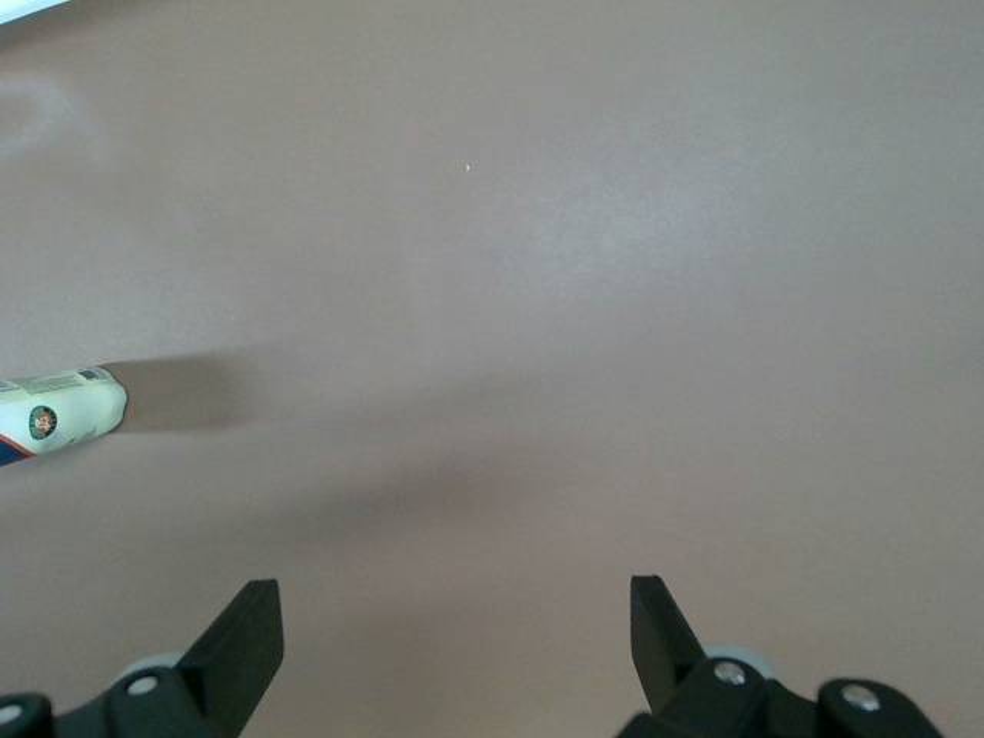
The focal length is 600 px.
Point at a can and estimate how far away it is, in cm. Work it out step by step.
Position in the image: (63, 414)
Edge pixels: (55, 373), (66, 446)
Apparent span = sqrt((66 - 55)**2 + (446 - 373)**2) = 74 px
Physical span ~ 6.8 cm
Depth = focal length * physical span / apparent span = 600 * 6.8 / 74 = 55.1 cm
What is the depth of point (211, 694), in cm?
11.7
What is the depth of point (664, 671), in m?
0.12
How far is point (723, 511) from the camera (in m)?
0.60
